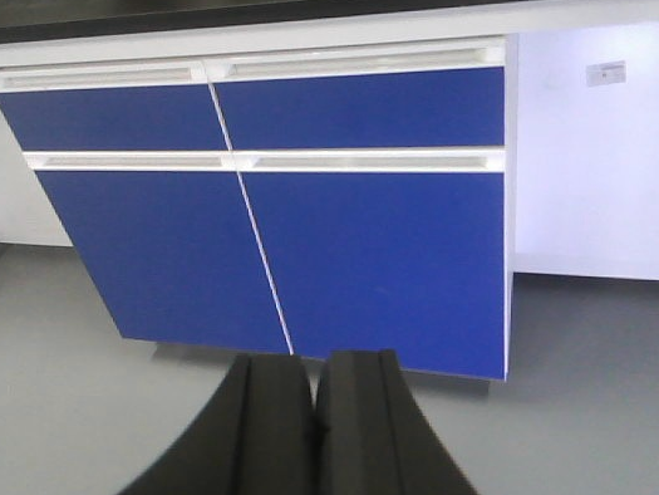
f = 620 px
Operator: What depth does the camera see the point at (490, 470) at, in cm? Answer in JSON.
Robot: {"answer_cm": 106.2}
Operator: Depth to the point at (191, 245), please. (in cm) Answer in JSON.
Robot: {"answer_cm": 108.3}
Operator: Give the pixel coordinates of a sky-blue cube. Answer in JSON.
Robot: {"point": null}
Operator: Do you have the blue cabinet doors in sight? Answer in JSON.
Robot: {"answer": true}
